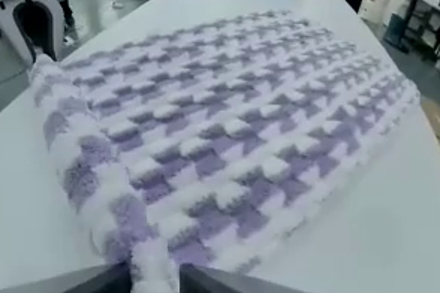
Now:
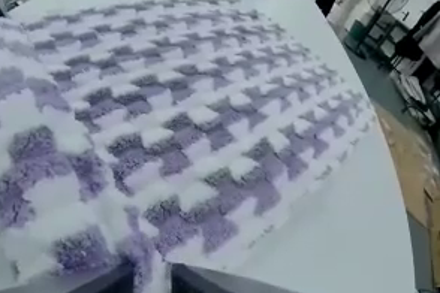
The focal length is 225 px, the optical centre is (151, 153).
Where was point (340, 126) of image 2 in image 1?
[368, 121]
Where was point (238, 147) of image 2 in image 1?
[269, 149]
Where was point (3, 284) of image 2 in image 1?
[68, 256]
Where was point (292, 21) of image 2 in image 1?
[324, 26]
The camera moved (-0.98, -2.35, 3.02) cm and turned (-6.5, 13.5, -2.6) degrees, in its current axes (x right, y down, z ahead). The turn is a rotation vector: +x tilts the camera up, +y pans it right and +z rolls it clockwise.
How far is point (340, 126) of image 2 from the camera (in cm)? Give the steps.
Same point in image 1: (368, 121)
Lens distortion: too large to triangulate
Estimated depth ≈ 21.8 cm
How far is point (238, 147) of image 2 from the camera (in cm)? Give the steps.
Same point in image 1: (269, 149)
Lens distortion: too large to triangulate
Estimated depth ≈ 17.5 cm
